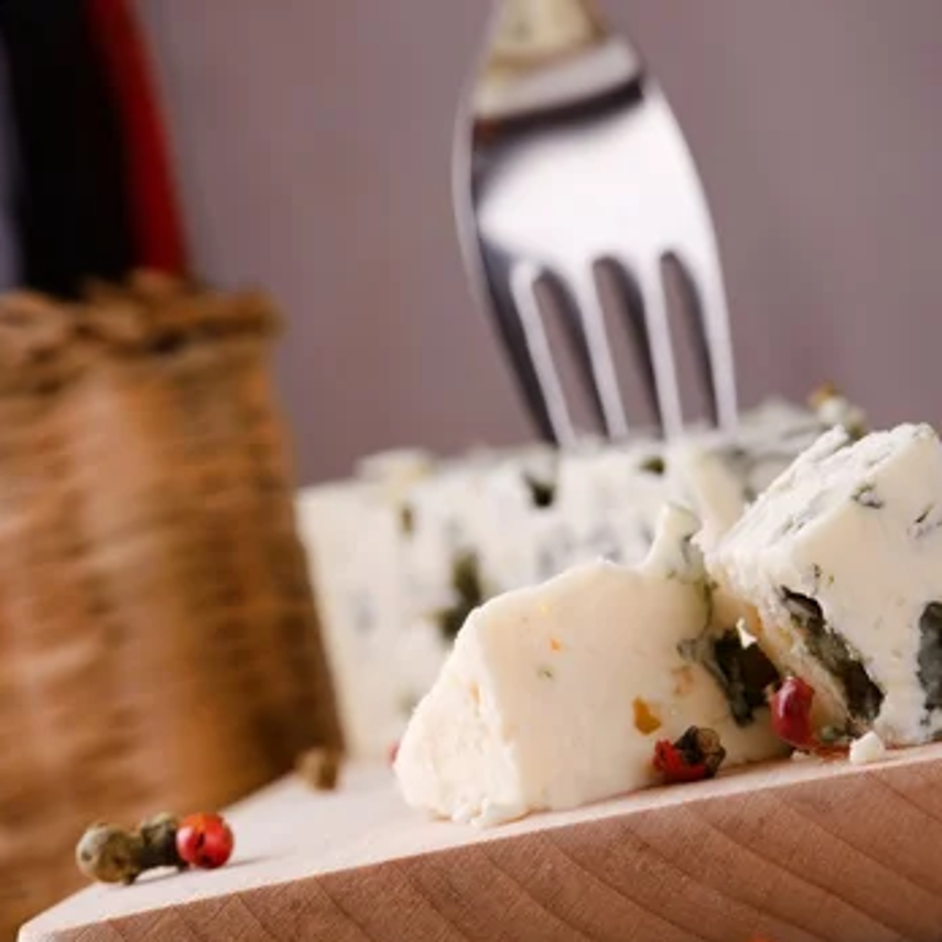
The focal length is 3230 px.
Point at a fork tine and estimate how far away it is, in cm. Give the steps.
Location: (537, 350)
Edge pixels: (512, 263), (564, 445)
Size in the image = √((564 − 512)² + (445 − 263)²) = 189 px
True size ≈ 2.1 cm
Depth = focal length × true size / size in the image = 3230 × 2.1 / 189 = 35.9 cm
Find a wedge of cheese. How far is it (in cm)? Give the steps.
Location: (577, 691)
Edge pixels: (399, 780), (710, 623)
Size in the image = √((710 − 399)² + (780 − 623)²) = 348 px
True size ≈ 3.0 cm
Depth = focal length × true size / size in the image = 3230 × 3.0 / 348 = 27.8 cm
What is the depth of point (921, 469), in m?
0.27
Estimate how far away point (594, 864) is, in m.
0.27
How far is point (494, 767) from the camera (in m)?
0.28
